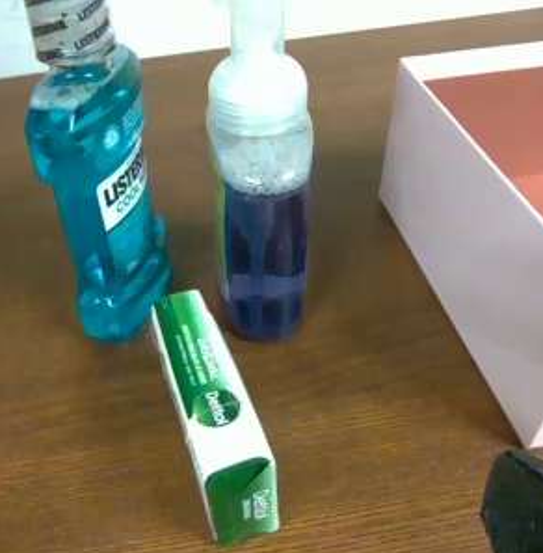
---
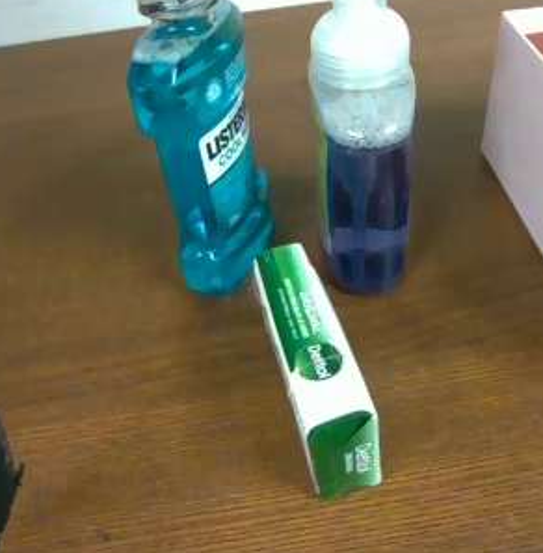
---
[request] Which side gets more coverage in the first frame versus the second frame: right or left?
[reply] right
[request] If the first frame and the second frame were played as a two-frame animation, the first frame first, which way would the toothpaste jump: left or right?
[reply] right
